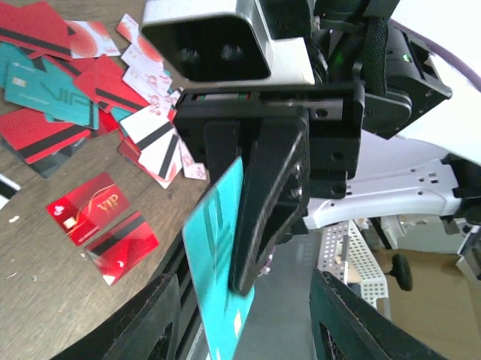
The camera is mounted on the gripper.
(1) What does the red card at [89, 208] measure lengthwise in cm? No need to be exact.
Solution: 8 centimeters
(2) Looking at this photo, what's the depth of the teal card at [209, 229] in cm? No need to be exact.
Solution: 10 centimeters
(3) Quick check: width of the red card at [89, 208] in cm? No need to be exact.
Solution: 5 centimeters
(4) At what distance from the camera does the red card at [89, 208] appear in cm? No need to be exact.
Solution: 34 centimeters
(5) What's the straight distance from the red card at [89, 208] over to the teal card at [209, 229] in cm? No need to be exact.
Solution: 29 centimeters
